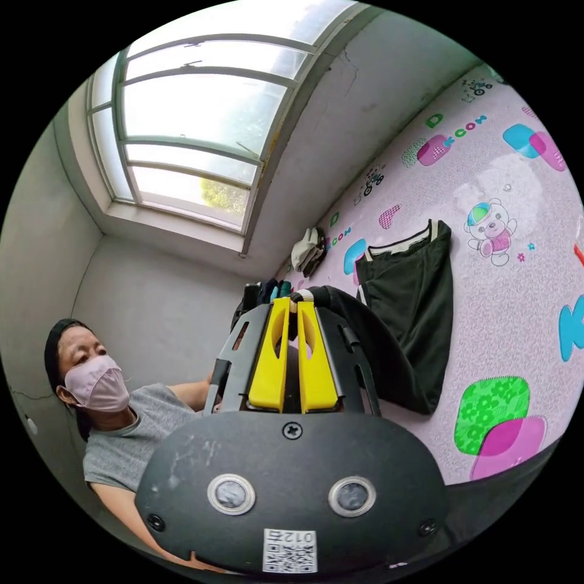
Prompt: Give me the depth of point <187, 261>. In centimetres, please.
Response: 208.2cm

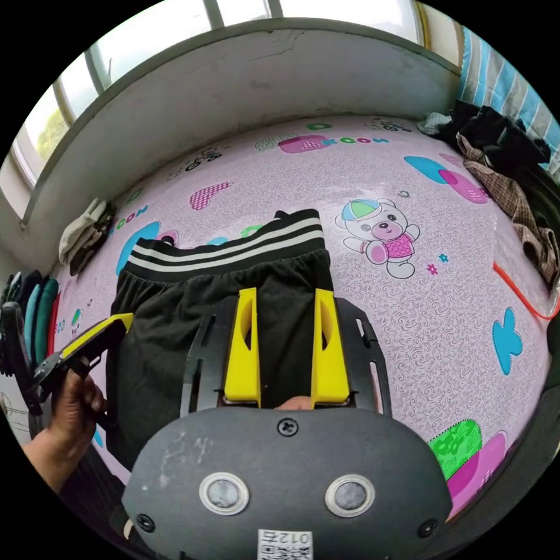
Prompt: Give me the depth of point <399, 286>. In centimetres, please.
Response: 19.0cm

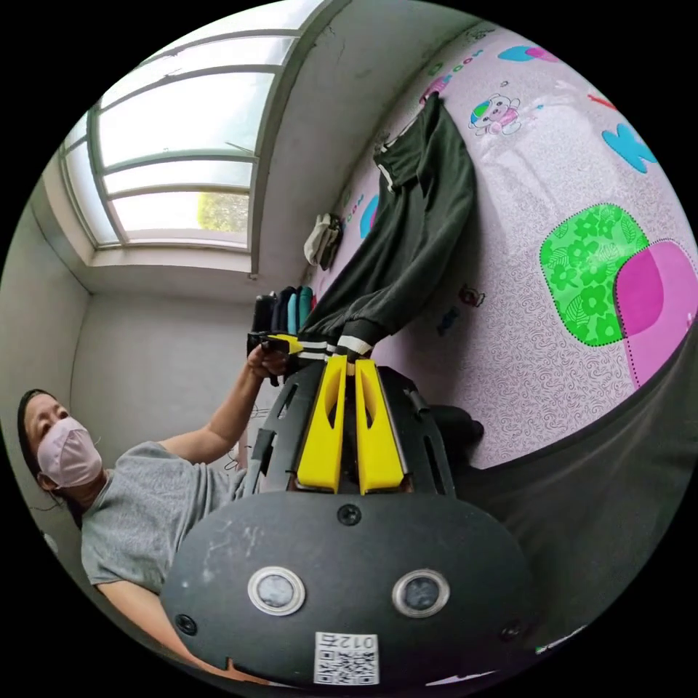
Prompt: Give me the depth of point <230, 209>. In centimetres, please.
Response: 125.7cm

